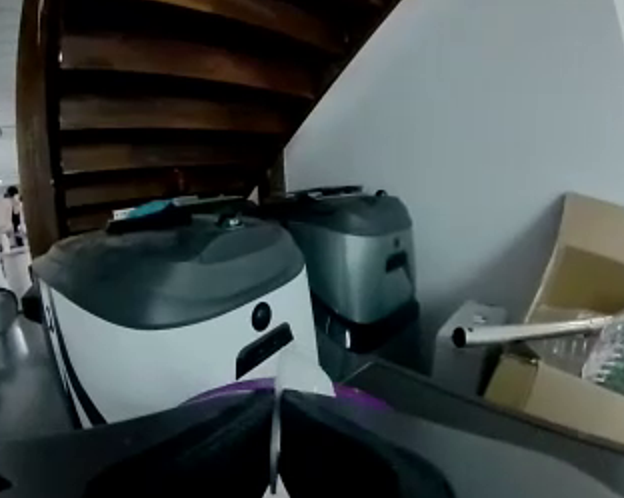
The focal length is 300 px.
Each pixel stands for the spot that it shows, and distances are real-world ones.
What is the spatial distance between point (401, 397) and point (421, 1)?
1425 millimetres

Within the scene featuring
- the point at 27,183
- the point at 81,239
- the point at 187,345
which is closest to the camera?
the point at 187,345

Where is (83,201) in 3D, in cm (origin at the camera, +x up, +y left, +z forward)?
(24.7, 116.7, 128.3)

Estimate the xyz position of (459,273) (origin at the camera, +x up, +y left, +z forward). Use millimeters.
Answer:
(-104, -638, 1251)

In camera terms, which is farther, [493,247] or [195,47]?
[493,247]

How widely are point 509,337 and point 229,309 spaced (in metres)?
0.499

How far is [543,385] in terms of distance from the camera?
43.9cm

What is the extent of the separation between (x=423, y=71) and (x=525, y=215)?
70.4 cm

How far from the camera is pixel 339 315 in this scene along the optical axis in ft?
3.193

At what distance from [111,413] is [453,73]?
1.481 metres

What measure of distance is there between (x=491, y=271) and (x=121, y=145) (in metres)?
1.731

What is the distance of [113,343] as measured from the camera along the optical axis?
37.1 centimetres

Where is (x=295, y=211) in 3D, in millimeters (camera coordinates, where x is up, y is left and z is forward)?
(126, 56, 993)

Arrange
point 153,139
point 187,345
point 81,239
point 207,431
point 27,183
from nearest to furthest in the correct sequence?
point 207,431, point 187,345, point 81,239, point 27,183, point 153,139

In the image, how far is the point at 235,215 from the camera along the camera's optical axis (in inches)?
20.49

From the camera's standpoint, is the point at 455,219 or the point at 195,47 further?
the point at 455,219

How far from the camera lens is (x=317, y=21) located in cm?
111.1

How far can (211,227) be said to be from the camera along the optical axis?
495mm

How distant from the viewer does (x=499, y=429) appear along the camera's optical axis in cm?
32.1

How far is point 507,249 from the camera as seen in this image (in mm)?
1101

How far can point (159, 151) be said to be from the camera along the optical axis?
135.0 centimetres

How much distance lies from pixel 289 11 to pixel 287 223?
2.801ft

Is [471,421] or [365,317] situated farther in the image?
[365,317]
